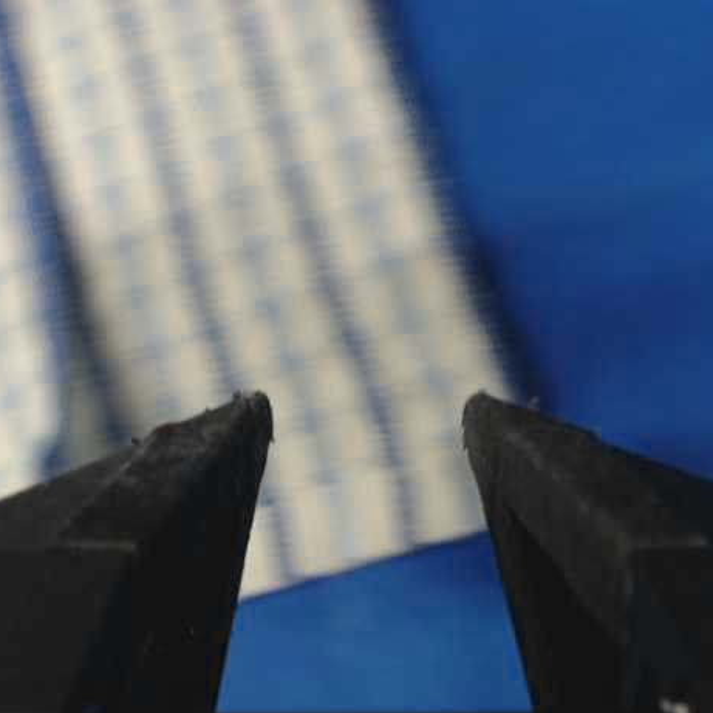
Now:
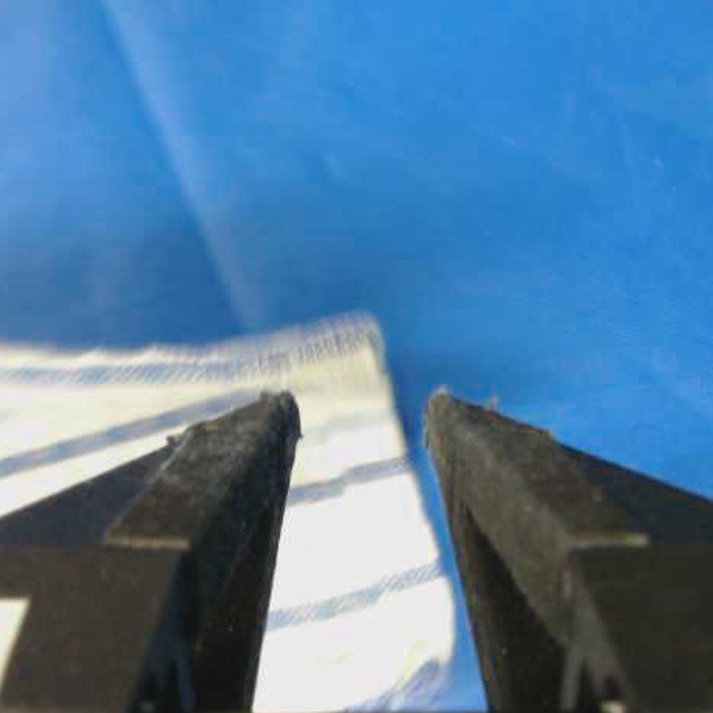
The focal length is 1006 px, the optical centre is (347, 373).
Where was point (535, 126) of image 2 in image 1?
out of view
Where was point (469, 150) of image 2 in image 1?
out of view
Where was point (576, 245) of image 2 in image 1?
out of view
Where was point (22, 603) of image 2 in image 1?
on the gripper
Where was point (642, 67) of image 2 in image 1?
out of view
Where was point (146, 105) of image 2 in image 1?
out of view
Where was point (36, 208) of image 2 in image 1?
out of view
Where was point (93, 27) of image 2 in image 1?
out of view
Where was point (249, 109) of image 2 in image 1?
out of view
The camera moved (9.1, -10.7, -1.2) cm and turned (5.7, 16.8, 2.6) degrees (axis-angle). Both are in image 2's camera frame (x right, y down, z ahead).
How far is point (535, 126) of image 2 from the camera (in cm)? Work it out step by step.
Same point in image 1: out of view, so can't triangulate
Estimated depth ~ 28.3 cm
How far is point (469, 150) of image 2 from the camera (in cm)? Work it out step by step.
Same point in image 1: out of view, so can't triangulate
Estimated depth ~ 27.9 cm
